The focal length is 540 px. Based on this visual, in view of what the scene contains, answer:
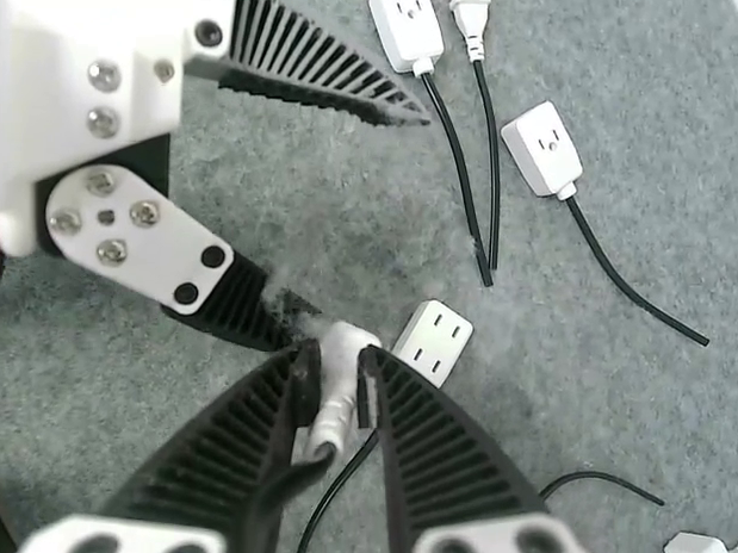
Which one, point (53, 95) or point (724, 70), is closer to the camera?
point (53, 95)

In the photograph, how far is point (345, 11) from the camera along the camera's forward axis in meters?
0.31

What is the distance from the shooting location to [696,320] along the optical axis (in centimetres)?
35.8

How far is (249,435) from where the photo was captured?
3.83 inches

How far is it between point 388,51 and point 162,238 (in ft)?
0.77

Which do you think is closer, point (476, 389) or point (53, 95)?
point (53, 95)

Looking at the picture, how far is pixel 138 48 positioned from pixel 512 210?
26.2cm

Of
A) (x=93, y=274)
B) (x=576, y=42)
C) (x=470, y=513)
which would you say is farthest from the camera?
(x=576, y=42)

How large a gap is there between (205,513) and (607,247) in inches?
12.74

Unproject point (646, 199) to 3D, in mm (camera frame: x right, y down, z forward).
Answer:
(185, -51, 357)

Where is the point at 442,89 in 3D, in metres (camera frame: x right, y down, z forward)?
(0.045, -0.114, 0.327)

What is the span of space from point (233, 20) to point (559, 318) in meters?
0.27

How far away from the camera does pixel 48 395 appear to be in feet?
0.84

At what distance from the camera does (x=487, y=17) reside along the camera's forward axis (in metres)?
0.34

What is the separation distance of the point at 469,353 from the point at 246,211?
5.88 inches

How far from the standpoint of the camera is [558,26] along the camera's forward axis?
35.2 centimetres

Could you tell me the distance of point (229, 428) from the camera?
0.327 ft

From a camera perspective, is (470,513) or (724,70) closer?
(470,513)

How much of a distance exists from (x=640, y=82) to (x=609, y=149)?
0.185 feet

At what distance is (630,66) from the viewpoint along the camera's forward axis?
0.36m

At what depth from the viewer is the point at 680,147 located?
36.9cm

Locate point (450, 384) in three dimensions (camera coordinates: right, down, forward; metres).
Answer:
(0.047, 0.062, 0.308)

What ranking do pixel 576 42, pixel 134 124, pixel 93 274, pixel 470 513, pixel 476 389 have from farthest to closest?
pixel 576 42
pixel 476 389
pixel 93 274
pixel 134 124
pixel 470 513
